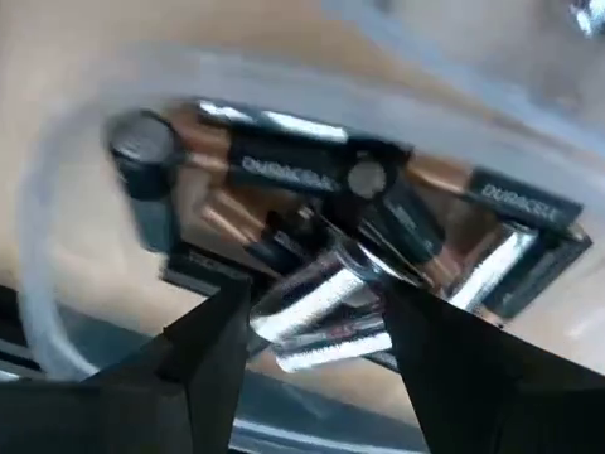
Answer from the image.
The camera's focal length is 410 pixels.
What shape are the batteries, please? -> The batteries are cylindrical.
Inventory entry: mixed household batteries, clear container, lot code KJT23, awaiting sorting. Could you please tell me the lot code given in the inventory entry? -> The lot code is KJT23.
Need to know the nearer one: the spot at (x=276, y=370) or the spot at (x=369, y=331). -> the spot at (x=369, y=331)
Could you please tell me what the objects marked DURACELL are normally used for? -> They are normally used to supply electrical power to portable devices.
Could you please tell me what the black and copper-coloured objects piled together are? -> They are batteries.
